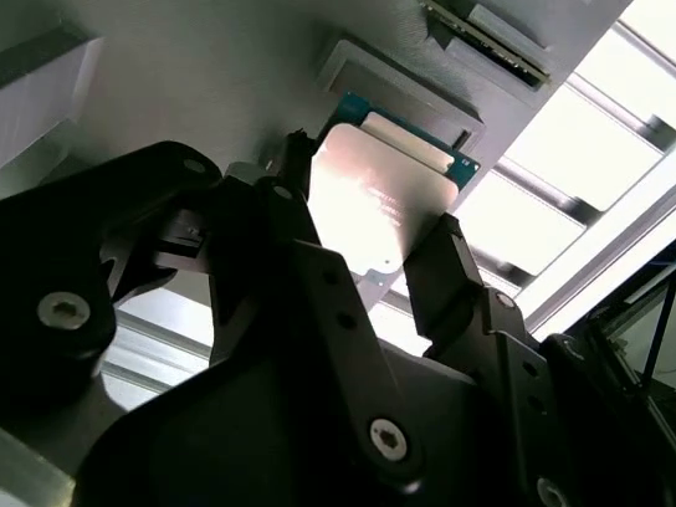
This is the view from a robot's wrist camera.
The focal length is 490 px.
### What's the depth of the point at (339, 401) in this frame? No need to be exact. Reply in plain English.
The point at (339, 401) lies at roughly 7 centimeters from the camera.

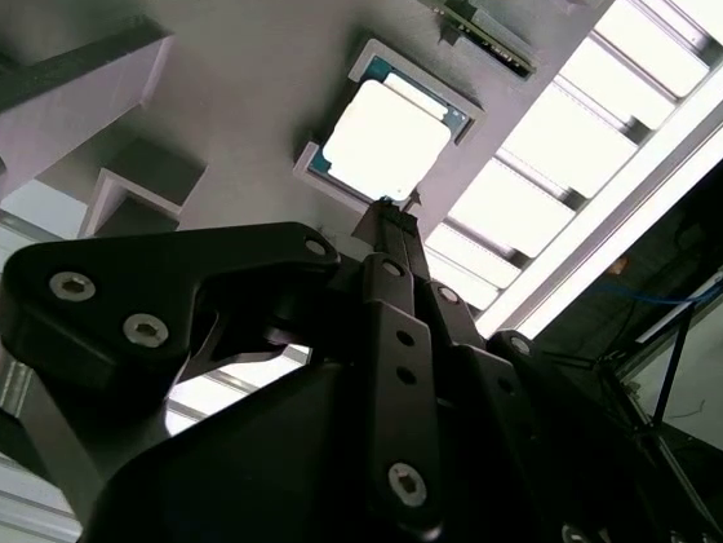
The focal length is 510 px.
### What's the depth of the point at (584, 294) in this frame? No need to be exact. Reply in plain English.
The point at (584, 294) lies at roughly 129 centimeters from the camera.

